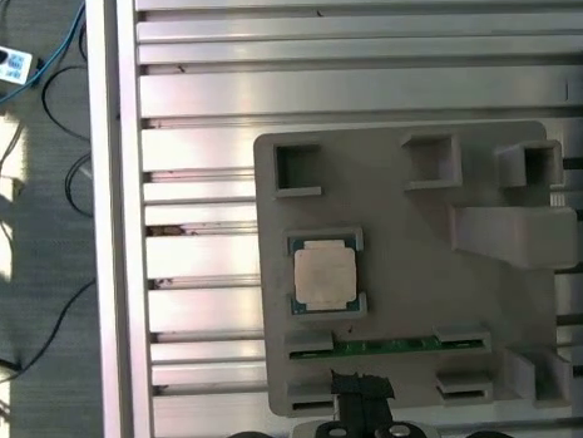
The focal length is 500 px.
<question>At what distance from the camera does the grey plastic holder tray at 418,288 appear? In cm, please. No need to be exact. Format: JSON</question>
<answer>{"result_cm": 36}</answer>
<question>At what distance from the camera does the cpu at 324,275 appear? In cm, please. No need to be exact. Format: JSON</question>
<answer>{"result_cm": 35}</answer>
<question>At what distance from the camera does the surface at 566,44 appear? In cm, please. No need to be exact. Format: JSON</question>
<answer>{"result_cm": 36}</answer>
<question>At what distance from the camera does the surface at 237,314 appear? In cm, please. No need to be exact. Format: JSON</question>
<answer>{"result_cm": 38}</answer>
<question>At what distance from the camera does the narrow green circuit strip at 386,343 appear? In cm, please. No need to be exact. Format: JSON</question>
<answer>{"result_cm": 36}</answer>
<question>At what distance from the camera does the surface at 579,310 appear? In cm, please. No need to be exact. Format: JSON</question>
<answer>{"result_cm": 36}</answer>
